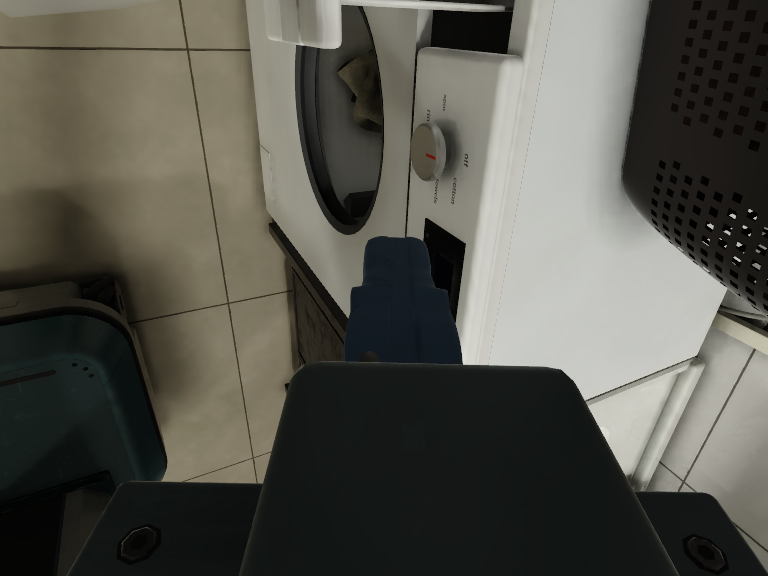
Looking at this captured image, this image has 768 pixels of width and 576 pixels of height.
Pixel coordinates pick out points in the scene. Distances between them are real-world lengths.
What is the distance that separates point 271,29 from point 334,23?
10.1 cm

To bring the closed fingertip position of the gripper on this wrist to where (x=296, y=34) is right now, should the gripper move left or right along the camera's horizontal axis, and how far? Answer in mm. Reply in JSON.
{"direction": "left", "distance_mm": 58}

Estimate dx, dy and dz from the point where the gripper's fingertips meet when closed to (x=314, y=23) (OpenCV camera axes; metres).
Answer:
(-0.042, -0.134, 0.084)

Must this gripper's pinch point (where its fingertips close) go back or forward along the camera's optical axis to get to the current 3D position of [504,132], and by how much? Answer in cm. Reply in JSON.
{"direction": "forward", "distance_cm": 16.7}

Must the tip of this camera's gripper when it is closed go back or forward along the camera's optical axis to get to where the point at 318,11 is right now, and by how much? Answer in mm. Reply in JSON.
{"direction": "forward", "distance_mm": 79}

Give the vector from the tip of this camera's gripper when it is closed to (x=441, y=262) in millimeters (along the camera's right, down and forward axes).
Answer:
(49, -13, 260)

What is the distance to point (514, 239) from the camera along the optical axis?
389 mm

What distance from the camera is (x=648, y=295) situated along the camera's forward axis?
528mm

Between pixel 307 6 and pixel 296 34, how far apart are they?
0.028 metres

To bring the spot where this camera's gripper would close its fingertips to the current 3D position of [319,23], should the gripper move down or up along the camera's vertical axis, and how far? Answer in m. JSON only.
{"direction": "up", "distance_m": 0.132}

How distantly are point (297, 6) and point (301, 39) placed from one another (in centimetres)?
1.8

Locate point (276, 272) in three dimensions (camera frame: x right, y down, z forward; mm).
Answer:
(-289, -42, 1242)

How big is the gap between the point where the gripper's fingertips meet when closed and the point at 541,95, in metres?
0.235

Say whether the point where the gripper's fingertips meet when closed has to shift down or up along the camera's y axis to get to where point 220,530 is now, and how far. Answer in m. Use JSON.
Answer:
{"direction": "down", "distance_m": 0.040}

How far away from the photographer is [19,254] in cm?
95.8

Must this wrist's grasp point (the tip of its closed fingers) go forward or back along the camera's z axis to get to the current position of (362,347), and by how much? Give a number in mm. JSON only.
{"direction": "back", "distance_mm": 63}

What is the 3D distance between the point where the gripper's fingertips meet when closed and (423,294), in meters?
0.044

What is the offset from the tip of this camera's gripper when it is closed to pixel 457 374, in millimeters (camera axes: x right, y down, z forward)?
(4, 20, -119)

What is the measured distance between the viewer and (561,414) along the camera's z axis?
4.4 centimetres

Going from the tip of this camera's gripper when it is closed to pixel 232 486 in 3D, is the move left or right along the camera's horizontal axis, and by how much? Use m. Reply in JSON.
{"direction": "left", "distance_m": 0.024}
